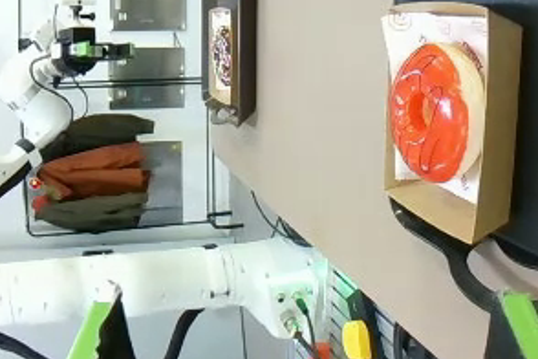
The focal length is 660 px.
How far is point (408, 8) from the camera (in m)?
0.463
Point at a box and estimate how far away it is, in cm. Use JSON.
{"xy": [469, 222], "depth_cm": 41.1}
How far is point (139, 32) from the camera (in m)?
4.301
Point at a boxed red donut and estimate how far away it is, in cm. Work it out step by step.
Pixel: (452, 52)
Endpoints: (451, 2), (451, 233)
Apparent span = 233 - 2 = 231 px
Physical span ≈ 15.1 cm
Distance from the camera = focal length × physical span / apparent span = 660 × 15.1 / 231 = 43.1 cm
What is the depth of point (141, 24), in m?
4.298
